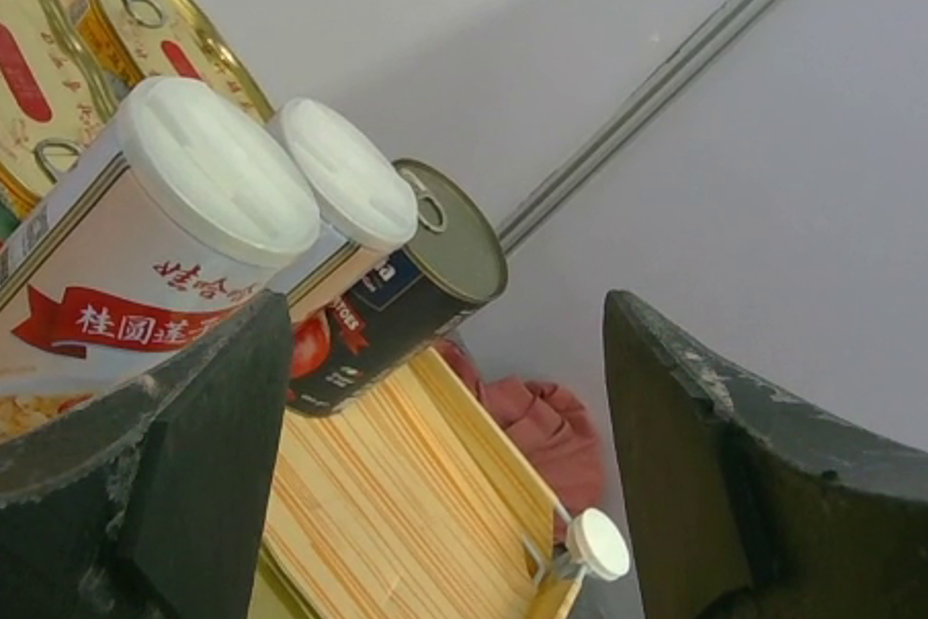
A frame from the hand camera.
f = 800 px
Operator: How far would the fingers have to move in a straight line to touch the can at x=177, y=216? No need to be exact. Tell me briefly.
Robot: Roughly 87 millimeters.
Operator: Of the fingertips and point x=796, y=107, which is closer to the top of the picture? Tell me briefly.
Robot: Point x=796, y=107 is nearer the top of the picture than the fingertips.
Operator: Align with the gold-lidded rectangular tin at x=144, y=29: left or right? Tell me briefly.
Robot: Left!
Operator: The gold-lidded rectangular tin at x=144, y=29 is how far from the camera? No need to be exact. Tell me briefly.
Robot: 387 millimeters, roughly.
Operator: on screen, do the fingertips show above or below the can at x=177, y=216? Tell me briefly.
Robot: The fingertips appear below the can at x=177, y=216 in the camera image.
